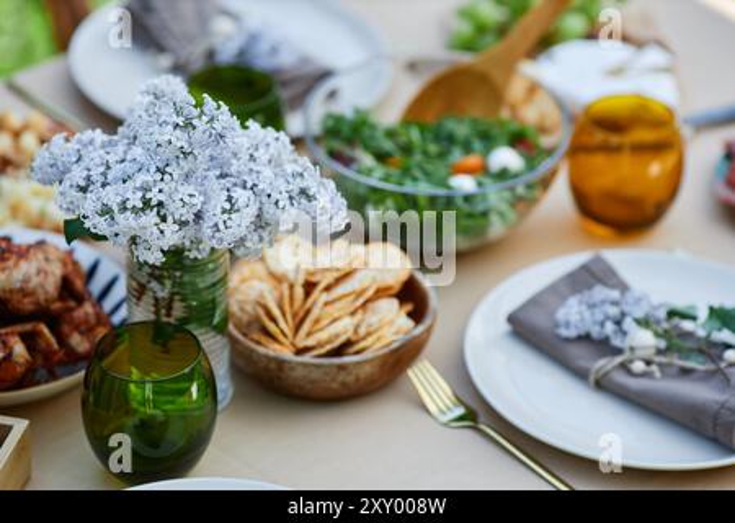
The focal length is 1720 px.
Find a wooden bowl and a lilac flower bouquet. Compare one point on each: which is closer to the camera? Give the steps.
Wooden bowl: at (340, 366), depth ≈ 122.4 cm
Lilac flower bouquet: at (187, 201), depth ≈ 108.6 cm
Depths: 108.6 < 122.4
Closer to the camera: lilac flower bouquet
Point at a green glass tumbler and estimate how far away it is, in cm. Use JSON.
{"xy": [149, 401], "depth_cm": 112.9}
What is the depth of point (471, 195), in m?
1.38
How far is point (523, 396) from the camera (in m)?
1.26
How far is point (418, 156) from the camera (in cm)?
146.1
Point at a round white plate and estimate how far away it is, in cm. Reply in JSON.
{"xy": [209, 484], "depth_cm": 111.6}
